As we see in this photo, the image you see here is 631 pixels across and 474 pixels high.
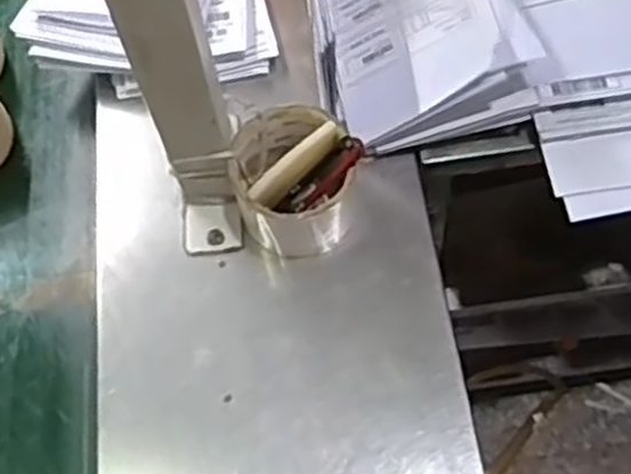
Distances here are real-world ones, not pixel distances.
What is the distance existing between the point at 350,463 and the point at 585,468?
0.805m

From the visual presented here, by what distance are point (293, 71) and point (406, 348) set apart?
0.795 feet

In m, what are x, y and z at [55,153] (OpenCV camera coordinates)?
(-0.208, -0.067, 0.659)

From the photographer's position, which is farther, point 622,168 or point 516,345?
point 516,345

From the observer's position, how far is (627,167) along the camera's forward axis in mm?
592

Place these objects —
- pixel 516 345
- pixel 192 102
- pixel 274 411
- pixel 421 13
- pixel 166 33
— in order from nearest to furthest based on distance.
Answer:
pixel 166 33
pixel 192 102
pixel 274 411
pixel 421 13
pixel 516 345

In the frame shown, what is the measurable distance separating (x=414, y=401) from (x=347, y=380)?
0.045 metres

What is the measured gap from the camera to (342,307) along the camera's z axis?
57.1cm

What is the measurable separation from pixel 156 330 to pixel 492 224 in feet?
1.635

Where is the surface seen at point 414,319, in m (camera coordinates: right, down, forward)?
(0.066, 0.054, 0.561)

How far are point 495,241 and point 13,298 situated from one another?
1.803 feet

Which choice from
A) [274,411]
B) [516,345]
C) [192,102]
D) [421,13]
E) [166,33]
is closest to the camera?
[166,33]

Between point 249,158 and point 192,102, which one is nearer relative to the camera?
point 192,102

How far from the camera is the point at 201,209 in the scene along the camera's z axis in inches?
23.58

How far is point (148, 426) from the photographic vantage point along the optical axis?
54.0 cm

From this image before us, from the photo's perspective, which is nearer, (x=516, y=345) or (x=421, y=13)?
(x=421, y=13)

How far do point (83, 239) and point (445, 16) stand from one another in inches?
12.29

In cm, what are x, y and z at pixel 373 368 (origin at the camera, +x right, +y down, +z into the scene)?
(3.8, 8.5, 55.1)

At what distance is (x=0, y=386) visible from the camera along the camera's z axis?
0.582 metres

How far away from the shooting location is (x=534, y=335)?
46.37 inches

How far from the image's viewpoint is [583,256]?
0.918 metres

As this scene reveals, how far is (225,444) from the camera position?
532 mm

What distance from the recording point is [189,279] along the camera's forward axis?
0.581 metres
